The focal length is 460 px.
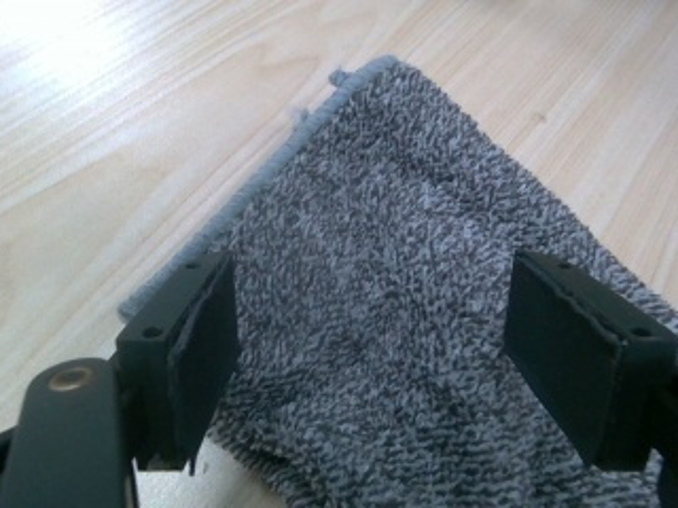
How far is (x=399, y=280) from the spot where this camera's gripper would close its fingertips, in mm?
14

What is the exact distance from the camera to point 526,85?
0.649 ft

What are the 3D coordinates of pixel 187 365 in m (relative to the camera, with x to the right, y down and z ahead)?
(-0.023, 0.017, 0.070)

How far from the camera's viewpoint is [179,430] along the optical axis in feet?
0.22

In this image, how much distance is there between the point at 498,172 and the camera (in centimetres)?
13.7

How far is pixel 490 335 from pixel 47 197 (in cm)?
14.4

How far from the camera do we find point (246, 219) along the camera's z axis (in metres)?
0.13

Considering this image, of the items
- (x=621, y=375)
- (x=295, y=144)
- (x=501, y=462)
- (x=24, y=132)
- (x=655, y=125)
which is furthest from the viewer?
(x=655, y=125)

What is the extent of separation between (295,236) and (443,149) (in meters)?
0.05

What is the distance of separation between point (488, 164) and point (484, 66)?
0.09 meters

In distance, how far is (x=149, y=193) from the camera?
155 mm

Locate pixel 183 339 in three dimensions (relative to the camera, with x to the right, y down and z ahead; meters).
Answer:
(-0.024, 0.013, 0.069)

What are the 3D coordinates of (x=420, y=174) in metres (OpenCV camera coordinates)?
(0.024, -0.024, 0.139)

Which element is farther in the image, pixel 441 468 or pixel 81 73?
pixel 81 73

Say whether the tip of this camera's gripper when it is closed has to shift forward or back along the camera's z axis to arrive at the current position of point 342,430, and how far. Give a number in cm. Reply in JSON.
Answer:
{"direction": "back", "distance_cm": 2.3}

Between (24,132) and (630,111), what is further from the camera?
(630,111)

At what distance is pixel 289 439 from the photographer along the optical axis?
88mm

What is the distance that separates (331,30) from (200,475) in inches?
7.08

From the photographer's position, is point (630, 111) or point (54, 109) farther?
point (630, 111)

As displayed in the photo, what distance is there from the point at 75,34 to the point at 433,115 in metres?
0.15

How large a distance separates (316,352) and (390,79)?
0.09 metres

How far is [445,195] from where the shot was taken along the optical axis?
0.14 meters

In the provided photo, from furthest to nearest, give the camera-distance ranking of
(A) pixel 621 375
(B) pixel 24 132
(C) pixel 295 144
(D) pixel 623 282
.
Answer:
(B) pixel 24 132
(C) pixel 295 144
(D) pixel 623 282
(A) pixel 621 375

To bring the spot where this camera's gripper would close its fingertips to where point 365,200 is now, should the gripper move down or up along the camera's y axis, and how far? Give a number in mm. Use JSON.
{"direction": "up", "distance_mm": 23}

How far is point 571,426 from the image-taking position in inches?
3.00

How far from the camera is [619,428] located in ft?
0.22

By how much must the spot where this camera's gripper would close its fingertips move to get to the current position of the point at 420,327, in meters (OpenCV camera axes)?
(0.014, 0.011, 0.003)
